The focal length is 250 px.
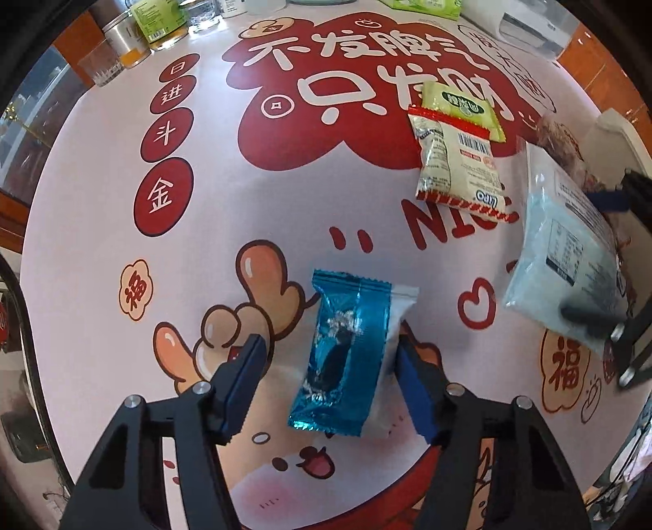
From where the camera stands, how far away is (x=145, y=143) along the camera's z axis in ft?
0.50

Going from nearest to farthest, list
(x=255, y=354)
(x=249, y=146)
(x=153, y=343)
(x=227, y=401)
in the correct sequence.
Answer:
1. (x=227, y=401)
2. (x=255, y=354)
3. (x=153, y=343)
4. (x=249, y=146)

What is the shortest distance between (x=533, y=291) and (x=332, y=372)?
0.382 ft

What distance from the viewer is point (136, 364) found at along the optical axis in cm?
12.1

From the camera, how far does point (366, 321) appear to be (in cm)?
10.5

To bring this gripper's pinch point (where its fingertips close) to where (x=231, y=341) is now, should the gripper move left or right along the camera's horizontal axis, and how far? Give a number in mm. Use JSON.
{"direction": "left", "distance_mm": 49}

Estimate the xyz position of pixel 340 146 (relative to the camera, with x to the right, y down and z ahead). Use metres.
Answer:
(0.011, -0.082, 0.144)

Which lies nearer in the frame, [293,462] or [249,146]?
[293,462]

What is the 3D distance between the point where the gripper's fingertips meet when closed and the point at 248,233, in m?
0.07

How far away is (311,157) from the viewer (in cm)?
14.3

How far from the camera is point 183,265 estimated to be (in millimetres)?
132

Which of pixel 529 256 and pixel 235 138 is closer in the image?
pixel 529 256

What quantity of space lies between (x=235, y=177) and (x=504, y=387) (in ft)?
0.70

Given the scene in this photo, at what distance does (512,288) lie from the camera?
10.9 centimetres

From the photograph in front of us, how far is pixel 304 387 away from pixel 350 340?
0.103ft

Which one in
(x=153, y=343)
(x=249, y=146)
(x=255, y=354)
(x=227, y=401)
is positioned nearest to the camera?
(x=227, y=401)

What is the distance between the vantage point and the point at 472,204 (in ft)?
0.39

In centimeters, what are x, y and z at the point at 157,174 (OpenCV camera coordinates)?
(-12.4, -7.6, 14.5)

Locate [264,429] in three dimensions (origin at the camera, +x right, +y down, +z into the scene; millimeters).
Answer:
(-32, 82, 115)

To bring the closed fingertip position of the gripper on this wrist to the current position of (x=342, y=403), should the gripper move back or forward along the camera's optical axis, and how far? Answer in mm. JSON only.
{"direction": "back", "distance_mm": 31}

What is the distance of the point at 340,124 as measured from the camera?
14.8 centimetres

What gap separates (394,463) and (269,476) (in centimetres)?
7.2

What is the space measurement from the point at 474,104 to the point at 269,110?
0.16 m

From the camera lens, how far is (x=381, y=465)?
109 mm

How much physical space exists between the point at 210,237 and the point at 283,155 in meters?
0.07

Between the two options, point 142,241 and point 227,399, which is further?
point 142,241

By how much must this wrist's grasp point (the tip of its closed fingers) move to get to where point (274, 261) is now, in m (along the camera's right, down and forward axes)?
(-0.026, -0.043, 0.001)
